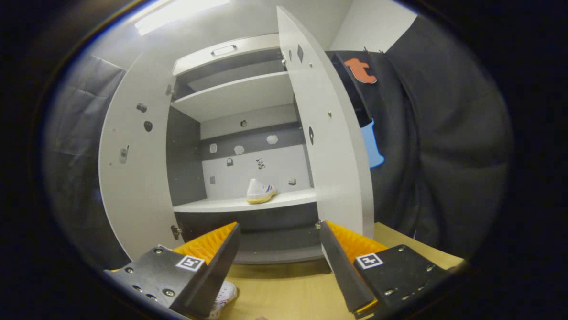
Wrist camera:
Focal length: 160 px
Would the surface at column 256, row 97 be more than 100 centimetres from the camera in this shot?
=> No
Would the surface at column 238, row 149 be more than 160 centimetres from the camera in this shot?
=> No
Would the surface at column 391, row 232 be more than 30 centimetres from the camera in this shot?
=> Yes
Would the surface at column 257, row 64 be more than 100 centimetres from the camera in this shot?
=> No
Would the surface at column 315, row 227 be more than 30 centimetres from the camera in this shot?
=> Yes
